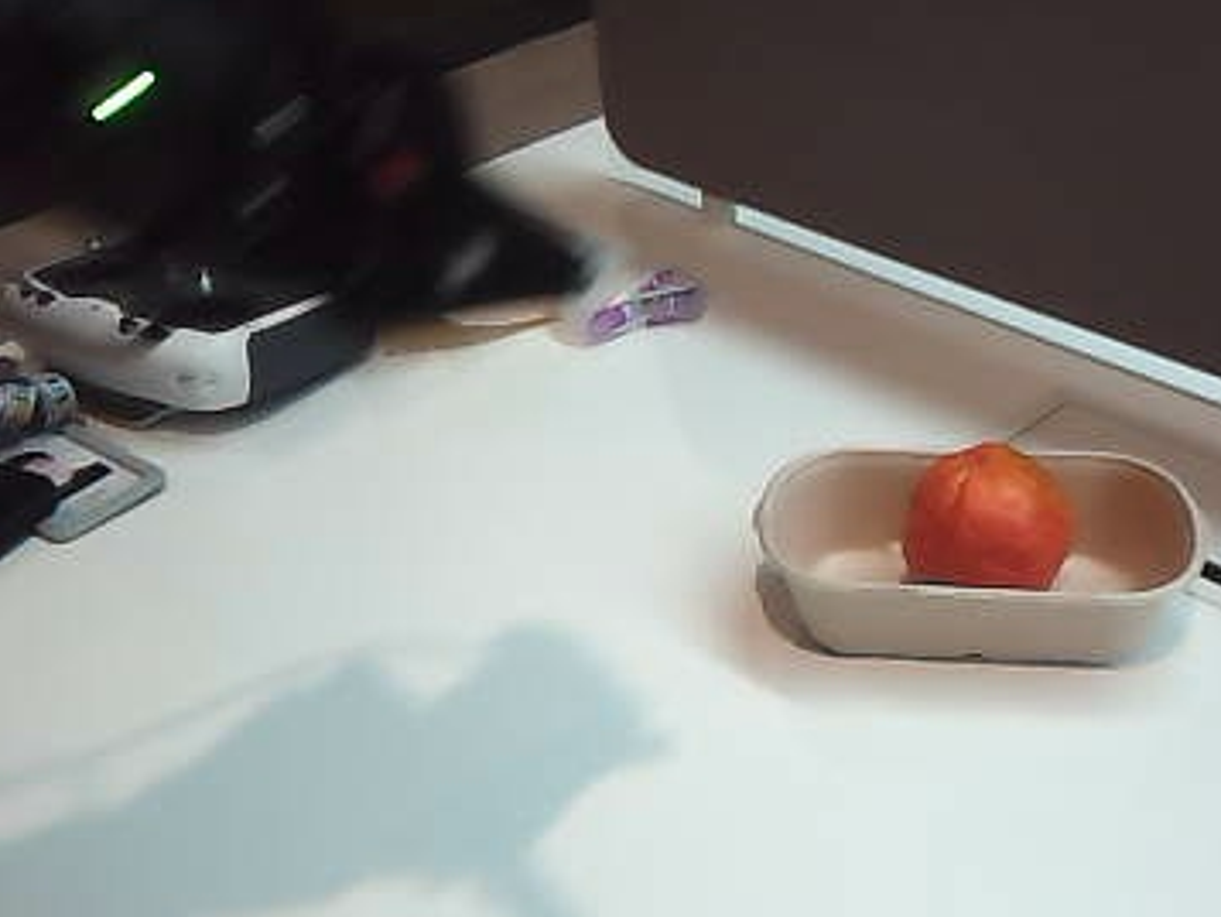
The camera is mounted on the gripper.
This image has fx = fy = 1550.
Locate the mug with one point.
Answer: No mug visible
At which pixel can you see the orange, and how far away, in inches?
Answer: [986, 514], 26 inches
